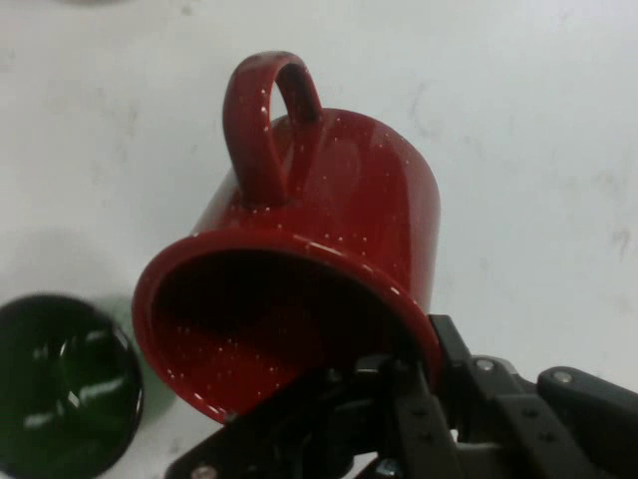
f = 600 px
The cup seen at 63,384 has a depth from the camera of 354 mm.
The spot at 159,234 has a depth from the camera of 361 mm.
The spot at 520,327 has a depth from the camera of 338 mm.
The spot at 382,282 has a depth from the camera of 137 mm.
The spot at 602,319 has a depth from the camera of 334 mm.
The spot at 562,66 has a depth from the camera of 343 mm.
